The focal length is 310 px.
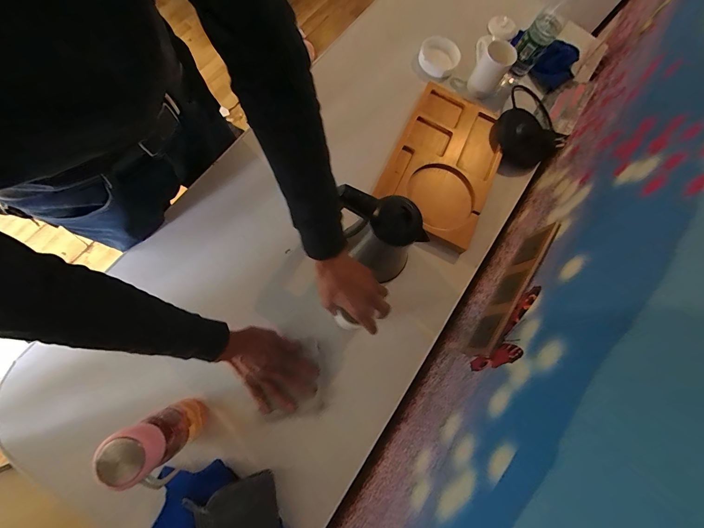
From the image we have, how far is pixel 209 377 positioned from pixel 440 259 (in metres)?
0.497

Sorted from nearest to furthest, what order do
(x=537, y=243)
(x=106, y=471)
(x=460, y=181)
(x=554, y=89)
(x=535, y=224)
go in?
(x=106, y=471)
(x=537, y=243)
(x=535, y=224)
(x=460, y=181)
(x=554, y=89)

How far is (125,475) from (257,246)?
495 millimetres

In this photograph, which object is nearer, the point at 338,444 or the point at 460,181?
the point at 338,444

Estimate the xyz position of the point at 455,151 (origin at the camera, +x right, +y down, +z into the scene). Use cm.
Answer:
(23.4, -25.5, 69.3)

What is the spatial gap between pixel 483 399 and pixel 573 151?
54.2cm

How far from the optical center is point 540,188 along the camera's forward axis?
0.659 metres

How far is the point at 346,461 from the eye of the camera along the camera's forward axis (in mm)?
529

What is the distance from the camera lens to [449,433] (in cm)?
41.6

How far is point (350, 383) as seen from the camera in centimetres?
59.1

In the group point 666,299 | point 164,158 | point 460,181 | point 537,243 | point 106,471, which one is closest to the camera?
point 106,471

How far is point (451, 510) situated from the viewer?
0.338 meters

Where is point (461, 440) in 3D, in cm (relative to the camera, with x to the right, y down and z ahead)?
(13.7, 22.0, 38.2)

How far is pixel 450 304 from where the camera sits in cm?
60.9

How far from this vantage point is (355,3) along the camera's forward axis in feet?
5.536

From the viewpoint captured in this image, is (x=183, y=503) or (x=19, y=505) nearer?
(x=183, y=503)

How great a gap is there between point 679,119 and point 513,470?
42.8cm

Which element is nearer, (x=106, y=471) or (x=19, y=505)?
(x=106, y=471)

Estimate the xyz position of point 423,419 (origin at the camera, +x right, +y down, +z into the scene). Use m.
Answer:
(0.118, 0.258, 0.506)

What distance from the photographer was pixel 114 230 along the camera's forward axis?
510mm

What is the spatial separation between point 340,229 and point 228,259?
413mm

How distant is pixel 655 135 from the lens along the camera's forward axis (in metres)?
0.374

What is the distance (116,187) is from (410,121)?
60.3 centimetres
